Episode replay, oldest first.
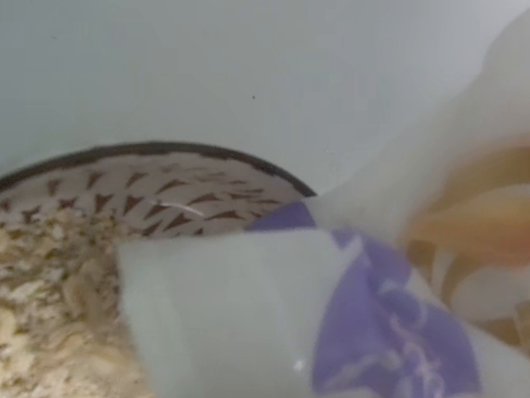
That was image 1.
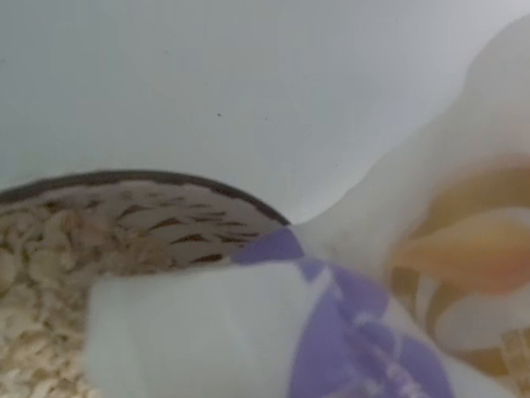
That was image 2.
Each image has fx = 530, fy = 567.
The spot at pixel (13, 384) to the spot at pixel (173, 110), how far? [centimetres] 7.2 centimetres.
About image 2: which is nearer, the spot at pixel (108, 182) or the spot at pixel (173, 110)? The spot at pixel (108, 182).
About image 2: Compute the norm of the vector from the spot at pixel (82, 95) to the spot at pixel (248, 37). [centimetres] 4.8 centimetres.
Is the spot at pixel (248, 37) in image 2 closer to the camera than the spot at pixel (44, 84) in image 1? No.
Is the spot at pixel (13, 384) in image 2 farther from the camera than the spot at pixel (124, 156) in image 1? Yes.
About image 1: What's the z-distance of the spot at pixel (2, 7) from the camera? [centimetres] 12.6 centimetres.
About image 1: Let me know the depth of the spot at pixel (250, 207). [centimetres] 13.1 centimetres.
